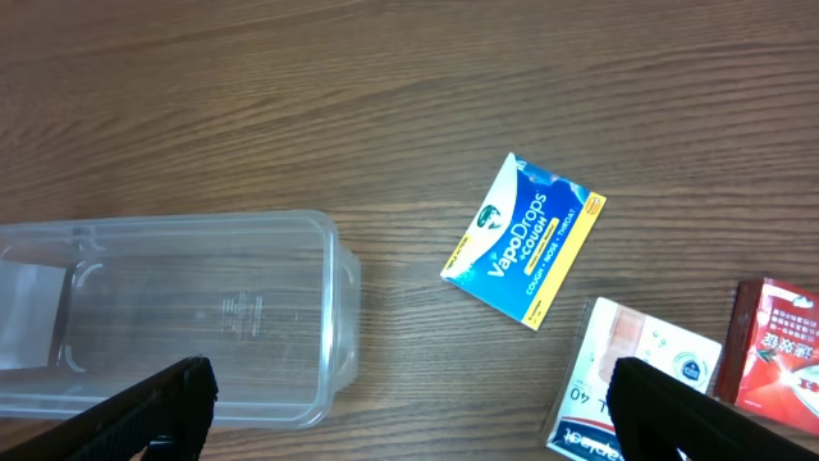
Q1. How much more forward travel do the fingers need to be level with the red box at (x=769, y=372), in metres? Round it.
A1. 0.13 metres.

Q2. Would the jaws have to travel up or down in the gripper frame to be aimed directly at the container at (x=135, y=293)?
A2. Down.

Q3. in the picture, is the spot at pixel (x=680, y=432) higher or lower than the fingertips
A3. Lower.

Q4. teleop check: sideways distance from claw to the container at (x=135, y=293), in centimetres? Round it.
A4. 26 centimetres to the left.

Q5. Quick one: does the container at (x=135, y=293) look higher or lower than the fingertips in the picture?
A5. Higher.

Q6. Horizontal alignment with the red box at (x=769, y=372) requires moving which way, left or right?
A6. Right.

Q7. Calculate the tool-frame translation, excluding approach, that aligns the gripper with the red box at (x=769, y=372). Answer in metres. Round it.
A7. 0.23 metres to the right, then 0.12 metres down.

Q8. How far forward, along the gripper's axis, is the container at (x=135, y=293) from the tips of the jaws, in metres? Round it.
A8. 0.26 metres.

